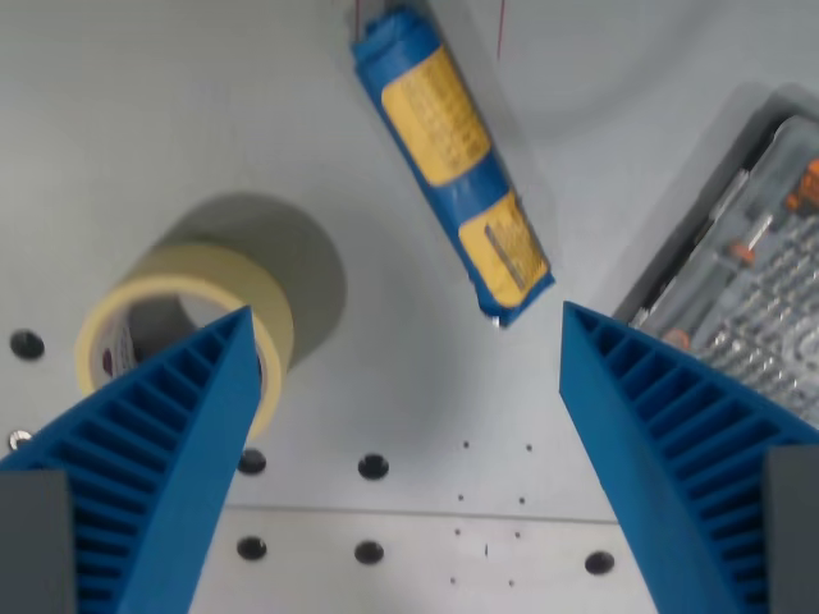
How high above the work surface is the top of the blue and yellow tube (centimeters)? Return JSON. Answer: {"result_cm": 3.0}
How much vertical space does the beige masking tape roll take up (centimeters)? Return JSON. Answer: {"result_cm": 5.4}
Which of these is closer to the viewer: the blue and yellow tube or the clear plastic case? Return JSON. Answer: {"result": "blue and yellow tube"}
